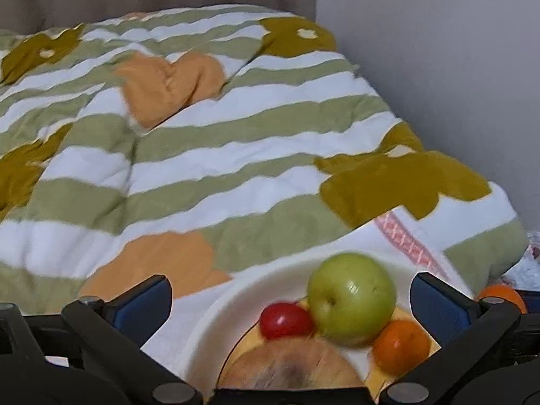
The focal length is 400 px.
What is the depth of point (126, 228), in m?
0.520
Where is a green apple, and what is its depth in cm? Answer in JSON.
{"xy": [349, 292], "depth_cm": 21.5}
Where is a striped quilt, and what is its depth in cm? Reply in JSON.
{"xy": [195, 146], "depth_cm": 65.5}
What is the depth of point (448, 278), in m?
0.285
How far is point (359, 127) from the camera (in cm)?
68.8
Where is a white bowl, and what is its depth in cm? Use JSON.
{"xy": [233, 314], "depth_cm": 22.7}
